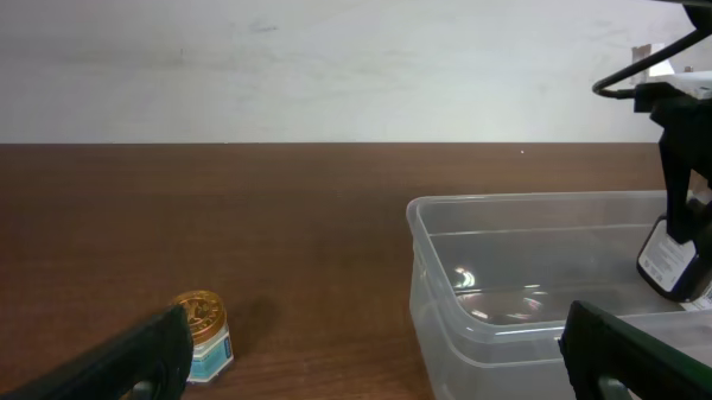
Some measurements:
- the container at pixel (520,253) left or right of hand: right
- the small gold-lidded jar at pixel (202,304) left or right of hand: left
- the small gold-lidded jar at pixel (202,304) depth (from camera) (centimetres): 24.9
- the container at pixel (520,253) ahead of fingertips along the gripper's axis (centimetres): 20.3
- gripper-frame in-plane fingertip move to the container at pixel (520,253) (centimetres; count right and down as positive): [12.1, 12.6]
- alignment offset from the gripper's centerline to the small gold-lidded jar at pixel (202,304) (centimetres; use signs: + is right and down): [-11.6, 10.6]
